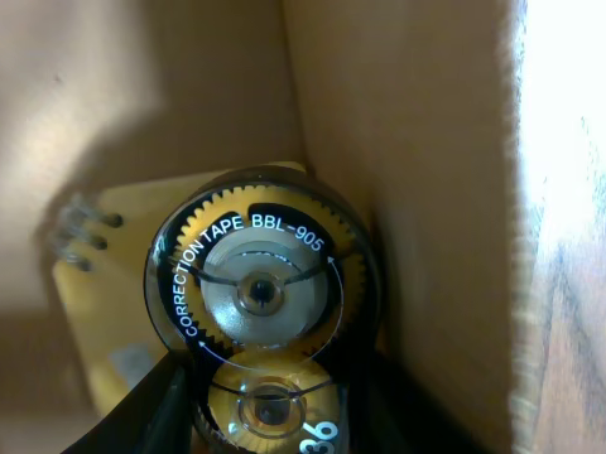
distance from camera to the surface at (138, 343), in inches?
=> The surface at (138, 343) sits about 5.6 in away.
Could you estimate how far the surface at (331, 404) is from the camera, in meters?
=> It's about 0.085 m away.
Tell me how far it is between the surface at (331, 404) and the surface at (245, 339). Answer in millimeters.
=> About 22 mm apart.
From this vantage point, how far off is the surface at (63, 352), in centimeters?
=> That's 13.8 cm.
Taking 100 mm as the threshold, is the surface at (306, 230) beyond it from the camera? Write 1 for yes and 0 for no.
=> 0
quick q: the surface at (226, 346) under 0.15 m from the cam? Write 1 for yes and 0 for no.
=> 1
